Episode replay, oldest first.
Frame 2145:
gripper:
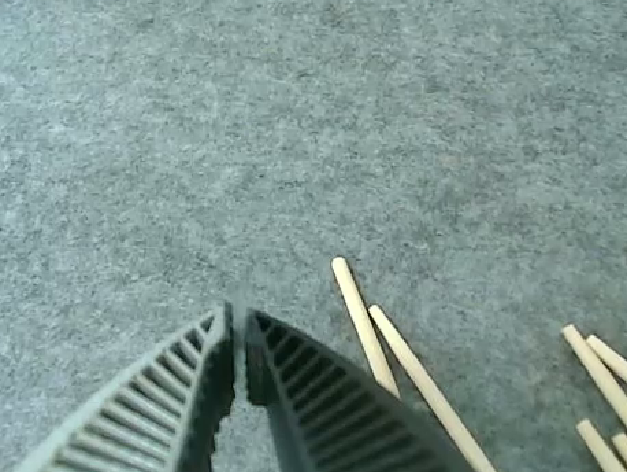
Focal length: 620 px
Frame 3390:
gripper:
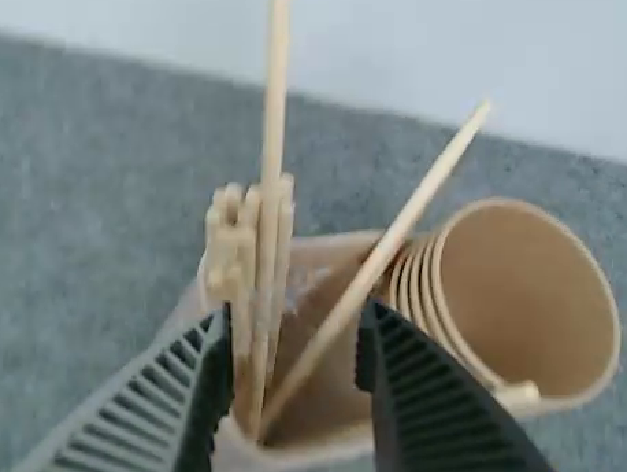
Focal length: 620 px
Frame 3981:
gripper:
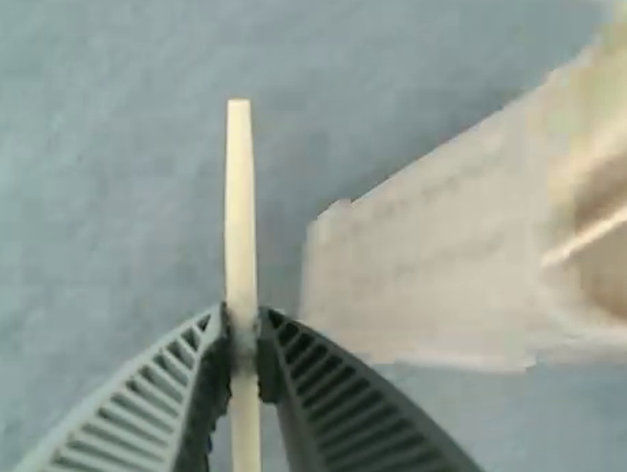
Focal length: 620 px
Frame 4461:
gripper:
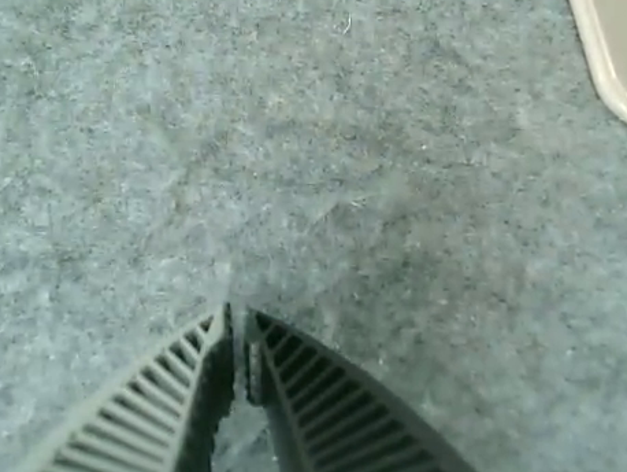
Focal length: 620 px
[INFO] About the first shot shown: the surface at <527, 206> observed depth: 24.1 cm
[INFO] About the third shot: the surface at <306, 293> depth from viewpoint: 30.4 cm
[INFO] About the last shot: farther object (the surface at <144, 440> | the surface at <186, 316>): The surface at <186, 316>
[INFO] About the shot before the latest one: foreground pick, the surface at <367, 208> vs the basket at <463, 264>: The basket at <463, 264>
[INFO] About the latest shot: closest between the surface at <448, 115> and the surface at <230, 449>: The surface at <230, 449>
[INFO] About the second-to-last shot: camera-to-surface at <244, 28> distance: 32.9 cm
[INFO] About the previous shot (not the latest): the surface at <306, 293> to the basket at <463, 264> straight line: 12.4 cm
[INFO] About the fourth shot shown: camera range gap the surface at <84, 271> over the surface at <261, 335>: 4.3 cm
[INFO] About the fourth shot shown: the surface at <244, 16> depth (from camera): 20.6 cm
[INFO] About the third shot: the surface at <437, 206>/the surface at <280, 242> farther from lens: The surface at <280, 242>
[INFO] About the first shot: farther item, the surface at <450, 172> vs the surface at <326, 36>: The surface at <326, 36>
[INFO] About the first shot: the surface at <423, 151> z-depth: 25.6 cm
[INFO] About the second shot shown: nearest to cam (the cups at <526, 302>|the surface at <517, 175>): The cups at <526, 302>
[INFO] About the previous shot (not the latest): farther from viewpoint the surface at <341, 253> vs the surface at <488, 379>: The surface at <488, 379>
